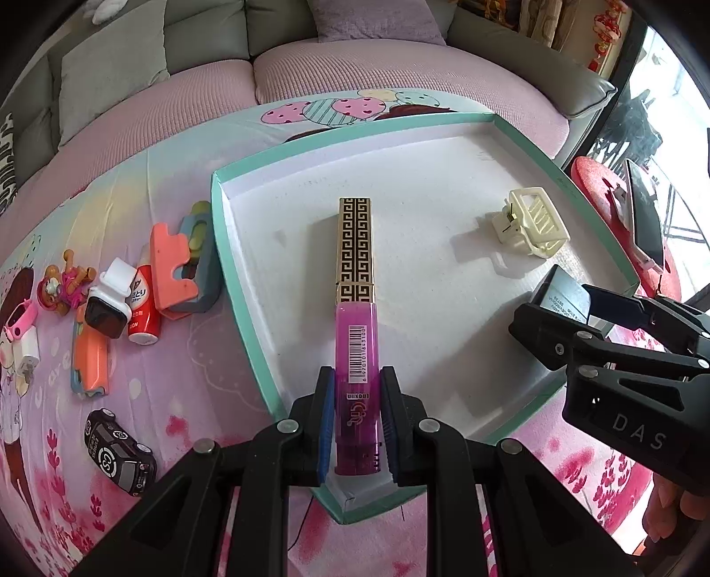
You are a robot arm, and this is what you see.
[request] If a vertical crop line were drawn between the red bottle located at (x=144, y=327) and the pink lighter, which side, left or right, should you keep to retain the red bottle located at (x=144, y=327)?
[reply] left
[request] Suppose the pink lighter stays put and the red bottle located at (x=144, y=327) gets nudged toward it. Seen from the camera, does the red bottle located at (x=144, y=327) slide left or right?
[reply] right
